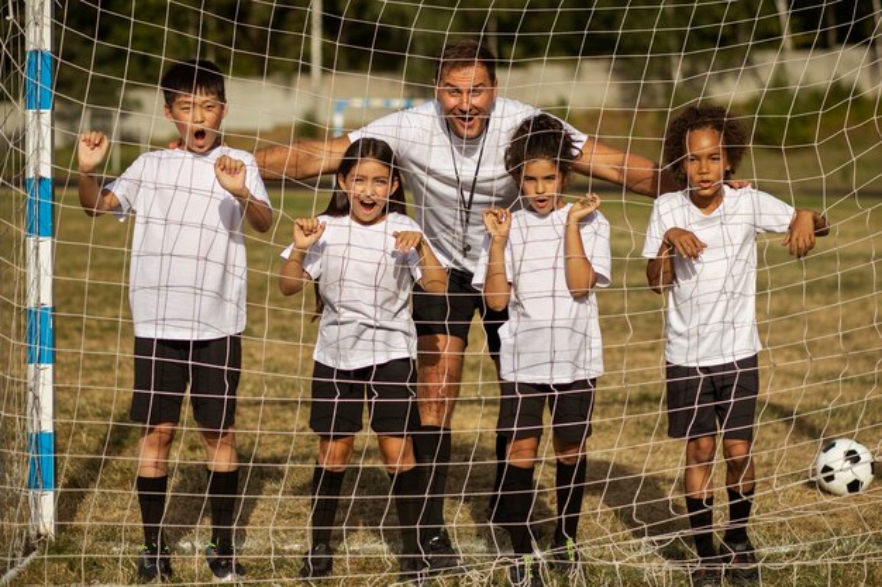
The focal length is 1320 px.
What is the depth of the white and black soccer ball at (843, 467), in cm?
544.5
